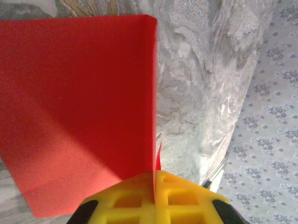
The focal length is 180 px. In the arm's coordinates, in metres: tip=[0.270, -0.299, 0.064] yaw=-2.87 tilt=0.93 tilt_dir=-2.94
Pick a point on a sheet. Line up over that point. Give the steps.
Sheet: at (80, 107)
Spot straight below the gripper: (100, 149)
Offset right in the image ≈ -0.006 m
Offset up in the image ≈ 0.032 m
Image right, in the arm's axes = (cos(yaw), sin(yaw)) = (cos(-2.87), sin(-2.87)) = (-0.963, -0.268)
Image up, in the arm's axes = (-sin(yaw), cos(yaw)) = (0.268, -0.963)
Move = offset right × image right + offset up × image up = -0.006 × (-0.963, -0.268) + 0.032 × (0.268, -0.963) = (0.014, -0.029) m
New position = tip + move = (0.270, -0.299) + (0.014, -0.029) = (0.284, -0.328) m
Distance to move = √(0.014² + (-0.029)²) = 0.032 m
Lined up before moving (within 0.02 m)? 0.032 ≥ 0.02, so no
